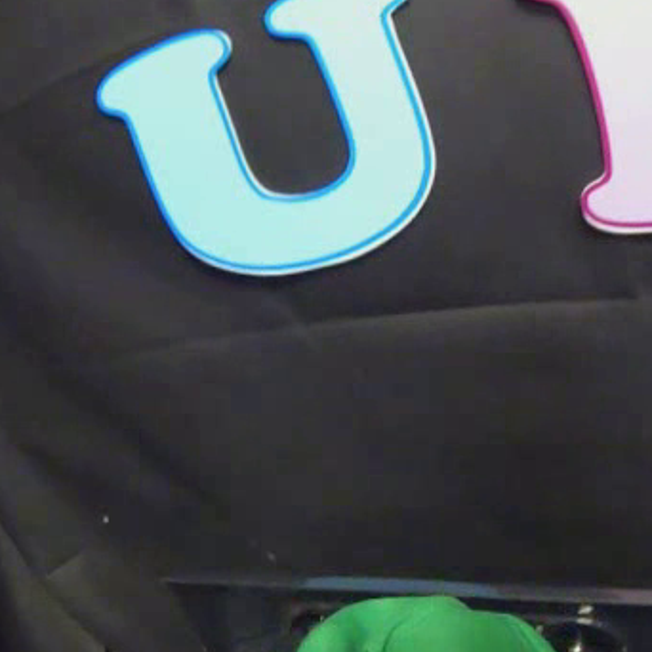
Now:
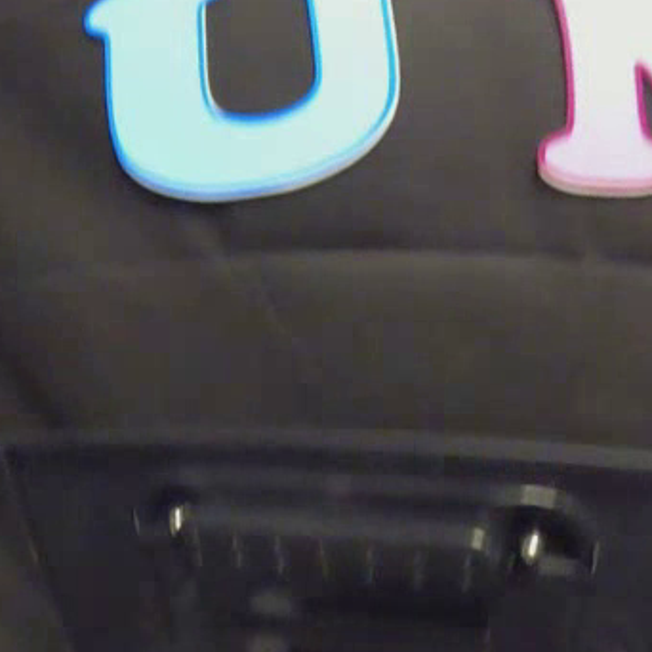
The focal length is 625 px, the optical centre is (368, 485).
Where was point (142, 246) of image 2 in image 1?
[223, 321]
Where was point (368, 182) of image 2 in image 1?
[423, 244]
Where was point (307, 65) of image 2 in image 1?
[337, 131]
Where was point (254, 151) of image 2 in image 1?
[309, 226]
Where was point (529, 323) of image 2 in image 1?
[593, 361]
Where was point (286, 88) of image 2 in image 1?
[324, 159]
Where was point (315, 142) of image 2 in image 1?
[366, 211]
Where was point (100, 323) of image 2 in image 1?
[203, 388]
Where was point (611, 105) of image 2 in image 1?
[646, 139]
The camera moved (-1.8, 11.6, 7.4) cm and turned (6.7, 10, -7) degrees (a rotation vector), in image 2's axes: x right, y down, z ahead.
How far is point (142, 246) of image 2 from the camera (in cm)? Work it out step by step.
Match in image 1: (223, 321)
Lens distortion: too large to triangulate
Depth ≈ 54.0 cm
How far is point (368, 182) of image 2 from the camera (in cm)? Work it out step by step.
Match in image 1: (423, 244)
Lens distortion: too large to triangulate
Depth ≈ 47.8 cm
